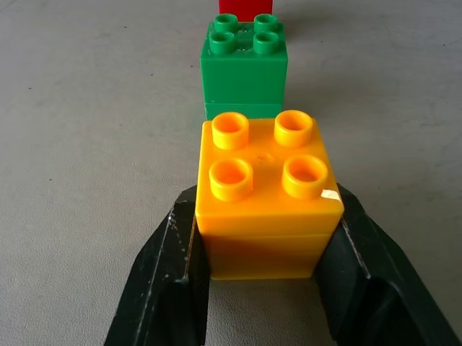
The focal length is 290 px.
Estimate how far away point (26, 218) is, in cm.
10.4
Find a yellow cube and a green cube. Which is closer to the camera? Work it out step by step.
Yellow cube: at (266, 199), depth ≈ 6.5 cm
Green cube: at (242, 69), depth ≈ 10.4 cm
Compare the depths: 6.5 < 10.4
Answer: yellow cube
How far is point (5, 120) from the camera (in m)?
0.143
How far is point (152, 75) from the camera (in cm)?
16.5
